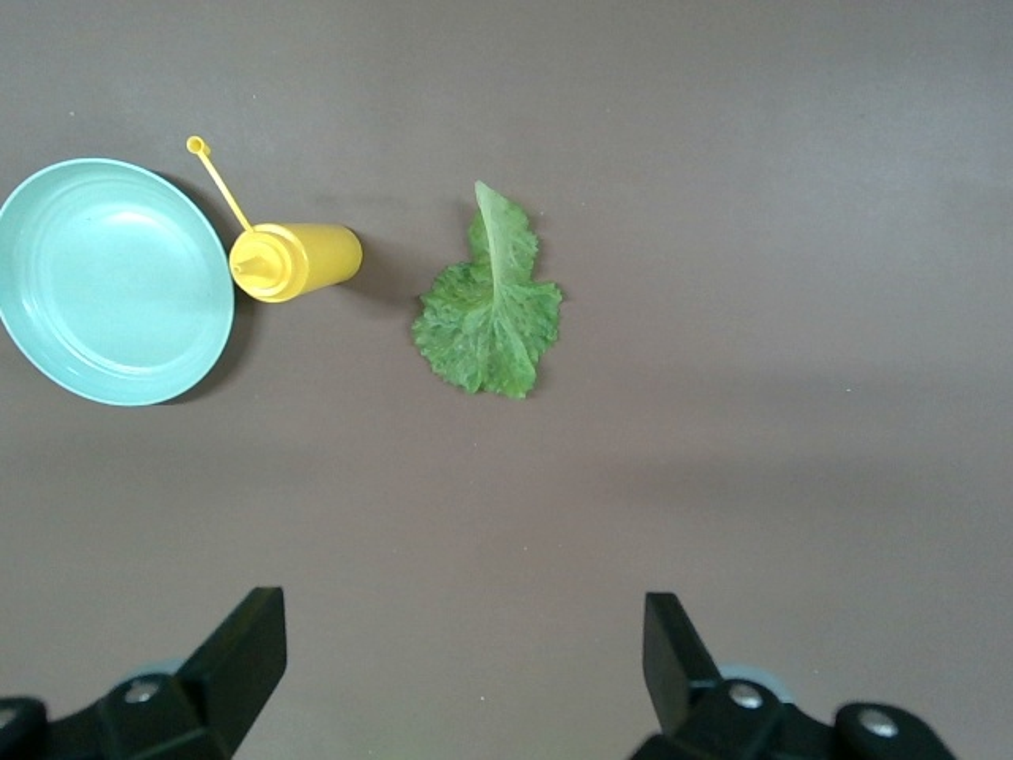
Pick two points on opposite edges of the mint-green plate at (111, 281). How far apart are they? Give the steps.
Real size: about 19.7 cm
Edges: (117, 162), (117, 404)
Size in the image = 404 - 162 = 242 px
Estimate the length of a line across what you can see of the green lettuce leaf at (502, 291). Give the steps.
Real size: about 14.3 cm
Edges: (456, 385), (532, 230)
Size in the image = sqrt((532 - 456)^2 + (385 - 230)^2) = 173 px
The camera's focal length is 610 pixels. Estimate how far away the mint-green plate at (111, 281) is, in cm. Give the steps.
Distance = focal length * real size / size in the image = 610 * 19.7 / 242 = 49.7 cm
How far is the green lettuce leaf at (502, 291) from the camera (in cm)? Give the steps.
Distance = focal length * real size / size in the image = 610 * 14.3 / 173 = 50.4 cm
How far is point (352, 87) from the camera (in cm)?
47.4
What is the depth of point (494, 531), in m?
0.562
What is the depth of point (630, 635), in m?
0.585
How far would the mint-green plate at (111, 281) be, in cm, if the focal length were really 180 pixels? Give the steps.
Distance = focal length * real size / size in the image = 180 * 19.7 / 242 = 14.7 cm
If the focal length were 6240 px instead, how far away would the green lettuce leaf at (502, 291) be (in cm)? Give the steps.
Distance = focal length * real size / size in the image = 6240 * 14.3 / 173 = 515.8 cm
